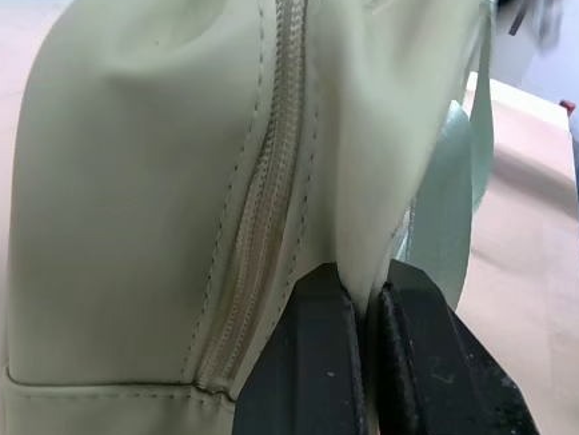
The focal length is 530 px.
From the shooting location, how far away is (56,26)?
4.18 inches

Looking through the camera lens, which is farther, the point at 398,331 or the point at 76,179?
the point at 76,179

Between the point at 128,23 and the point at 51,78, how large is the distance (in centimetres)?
1.8

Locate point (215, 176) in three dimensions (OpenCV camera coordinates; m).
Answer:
(-0.013, -0.007, 0.099)

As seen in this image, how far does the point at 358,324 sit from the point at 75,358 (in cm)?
6.2

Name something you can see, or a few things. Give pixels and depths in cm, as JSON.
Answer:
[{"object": "pouch", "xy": [175, 156], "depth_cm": 9.8}]

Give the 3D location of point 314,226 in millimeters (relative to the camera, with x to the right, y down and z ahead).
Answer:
(5, 2, 95)

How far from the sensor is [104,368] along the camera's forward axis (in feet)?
0.355

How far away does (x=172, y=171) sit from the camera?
9.9 cm

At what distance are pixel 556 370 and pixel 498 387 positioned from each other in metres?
0.236

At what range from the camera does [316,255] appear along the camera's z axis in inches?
3.74

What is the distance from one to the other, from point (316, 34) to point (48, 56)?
5.2 centimetres

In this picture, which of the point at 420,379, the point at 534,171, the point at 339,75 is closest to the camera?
the point at 420,379

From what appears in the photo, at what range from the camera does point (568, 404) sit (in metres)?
0.241

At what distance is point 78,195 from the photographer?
0.328 feet

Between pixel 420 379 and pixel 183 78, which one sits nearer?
pixel 420 379

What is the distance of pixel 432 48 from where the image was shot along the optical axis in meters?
0.095

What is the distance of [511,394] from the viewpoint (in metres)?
0.061
